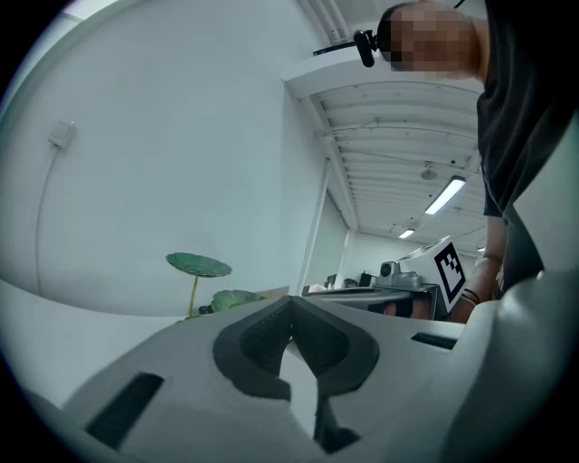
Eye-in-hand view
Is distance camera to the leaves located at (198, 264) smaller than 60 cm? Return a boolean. True
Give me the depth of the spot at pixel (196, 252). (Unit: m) 0.586 m
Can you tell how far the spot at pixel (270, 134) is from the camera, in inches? 33.8 in
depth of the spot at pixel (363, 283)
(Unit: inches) 172.2 in
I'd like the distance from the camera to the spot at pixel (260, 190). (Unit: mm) 877 mm
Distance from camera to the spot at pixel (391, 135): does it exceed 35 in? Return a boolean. True
